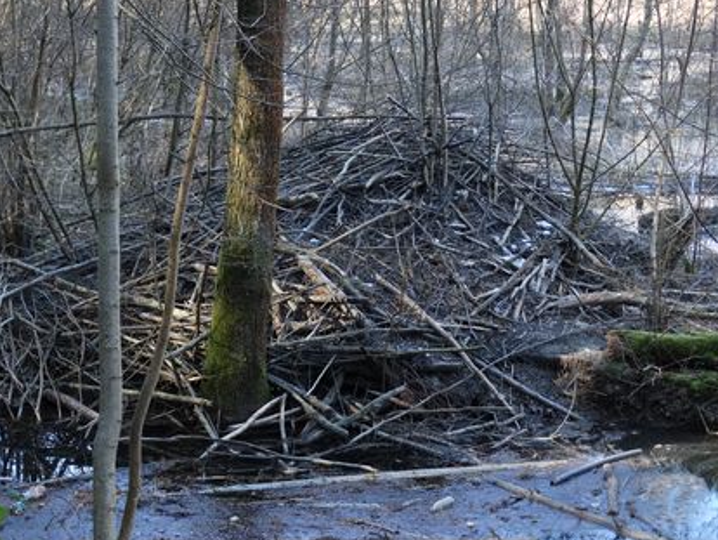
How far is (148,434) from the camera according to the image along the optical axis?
9.33m

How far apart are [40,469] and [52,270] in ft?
7.32

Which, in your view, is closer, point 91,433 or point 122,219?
point 91,433

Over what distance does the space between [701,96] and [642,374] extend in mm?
5417

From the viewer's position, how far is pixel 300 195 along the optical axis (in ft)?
38.1

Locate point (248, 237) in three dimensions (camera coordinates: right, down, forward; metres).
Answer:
(-0.82, -0.24, 8.65)

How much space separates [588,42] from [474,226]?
229cm

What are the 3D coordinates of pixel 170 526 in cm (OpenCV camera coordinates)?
(-119, 162, 731)

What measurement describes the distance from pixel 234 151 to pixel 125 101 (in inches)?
191

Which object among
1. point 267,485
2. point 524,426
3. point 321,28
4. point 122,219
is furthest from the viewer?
point 321,28

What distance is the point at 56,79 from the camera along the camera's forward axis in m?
12.9

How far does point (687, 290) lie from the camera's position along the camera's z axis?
38.1ft

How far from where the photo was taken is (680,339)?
31.4 feet

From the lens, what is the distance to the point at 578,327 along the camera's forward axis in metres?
10.5

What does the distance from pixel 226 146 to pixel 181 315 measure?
3323 mm

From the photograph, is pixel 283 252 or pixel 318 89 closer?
pixel 283 252

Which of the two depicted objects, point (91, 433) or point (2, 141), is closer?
point (91, 433)

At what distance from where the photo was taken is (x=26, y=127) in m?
10.4

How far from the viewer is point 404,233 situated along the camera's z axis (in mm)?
11394

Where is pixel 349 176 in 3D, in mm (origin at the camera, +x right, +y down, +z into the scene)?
(-99, -965, 12008)

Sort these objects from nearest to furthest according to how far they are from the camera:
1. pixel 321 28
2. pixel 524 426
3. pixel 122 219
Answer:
pixel 524 426, pixel 122 219, pixel 321 28

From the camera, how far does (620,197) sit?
13.4m

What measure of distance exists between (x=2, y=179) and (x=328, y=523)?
5.11 meters
